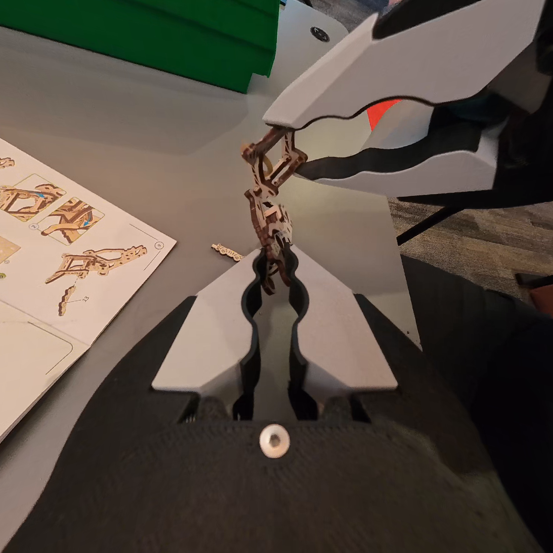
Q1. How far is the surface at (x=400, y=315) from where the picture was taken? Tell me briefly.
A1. 239 mm, roughly.

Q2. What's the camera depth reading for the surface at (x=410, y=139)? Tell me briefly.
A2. Roughly 119 mm from the viewpoint.

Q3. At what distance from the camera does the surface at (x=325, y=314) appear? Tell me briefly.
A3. It's 86 mm away.

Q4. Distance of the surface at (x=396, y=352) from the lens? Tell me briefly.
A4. 73 mm from the camera.

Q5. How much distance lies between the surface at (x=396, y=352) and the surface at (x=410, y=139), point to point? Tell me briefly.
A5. My estimate is 106 mm.

